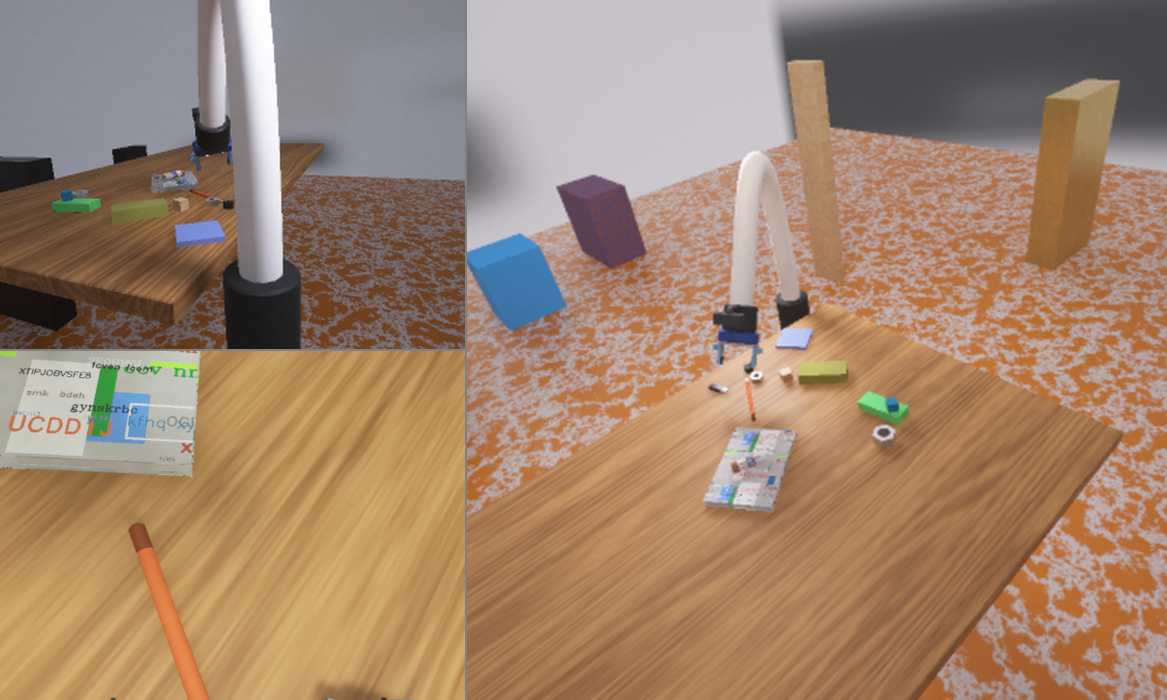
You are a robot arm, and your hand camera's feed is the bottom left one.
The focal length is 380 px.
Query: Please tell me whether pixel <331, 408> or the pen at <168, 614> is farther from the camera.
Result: Pixel <331, 408>
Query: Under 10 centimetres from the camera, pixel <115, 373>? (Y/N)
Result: N
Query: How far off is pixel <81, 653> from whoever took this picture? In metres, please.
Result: About 0.172 metres
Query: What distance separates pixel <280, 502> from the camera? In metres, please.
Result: About 0.208 metres
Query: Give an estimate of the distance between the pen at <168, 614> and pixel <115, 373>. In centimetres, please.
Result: About 14.2 centimetres
